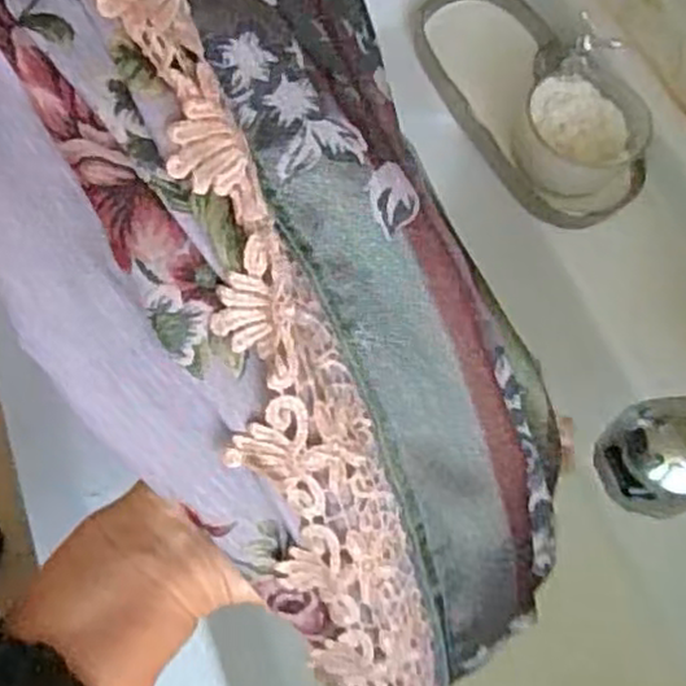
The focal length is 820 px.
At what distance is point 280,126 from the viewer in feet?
0.924

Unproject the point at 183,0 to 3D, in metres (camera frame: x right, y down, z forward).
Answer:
(-0.055, -0.117, 0.262)

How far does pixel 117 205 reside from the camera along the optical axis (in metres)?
0.271

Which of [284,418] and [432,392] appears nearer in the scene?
[284,418]

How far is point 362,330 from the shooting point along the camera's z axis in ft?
1.016

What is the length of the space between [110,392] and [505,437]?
160mm

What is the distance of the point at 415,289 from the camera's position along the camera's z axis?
31.4 cm

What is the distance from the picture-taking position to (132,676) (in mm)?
328

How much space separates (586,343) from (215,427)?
1.256 ft

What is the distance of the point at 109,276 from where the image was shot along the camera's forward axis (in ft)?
0.939

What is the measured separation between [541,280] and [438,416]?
1.079 ft

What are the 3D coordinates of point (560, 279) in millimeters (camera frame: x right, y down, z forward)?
(153, -52, 629)

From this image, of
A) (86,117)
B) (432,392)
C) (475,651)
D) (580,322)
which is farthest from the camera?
(580,322)

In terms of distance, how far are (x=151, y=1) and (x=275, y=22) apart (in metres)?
0.047

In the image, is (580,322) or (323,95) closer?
(323,95)

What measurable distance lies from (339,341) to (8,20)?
16.3 centimetres

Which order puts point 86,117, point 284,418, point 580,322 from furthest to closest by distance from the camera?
1. point 580,322
2. point 284,418
3. point 86,117

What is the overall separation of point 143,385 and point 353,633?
0.139 metres

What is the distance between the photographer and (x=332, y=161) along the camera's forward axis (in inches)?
11.42

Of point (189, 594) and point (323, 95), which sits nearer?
point (323, 95)

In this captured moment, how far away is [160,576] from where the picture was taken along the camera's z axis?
0.343 meters

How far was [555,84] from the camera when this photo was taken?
60.0cm

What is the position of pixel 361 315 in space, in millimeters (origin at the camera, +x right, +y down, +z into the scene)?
(4, -12, 309)
